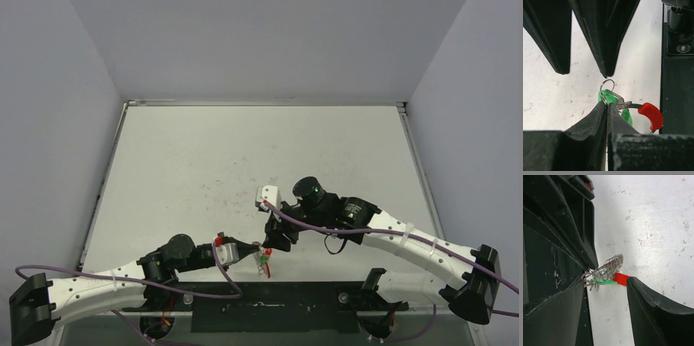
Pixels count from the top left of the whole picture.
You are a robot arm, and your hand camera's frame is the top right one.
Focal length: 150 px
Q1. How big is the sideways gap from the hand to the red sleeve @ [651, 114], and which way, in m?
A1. 0.051 meters to the right.

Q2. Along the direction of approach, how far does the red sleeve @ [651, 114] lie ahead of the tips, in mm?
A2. 9 millimeters.

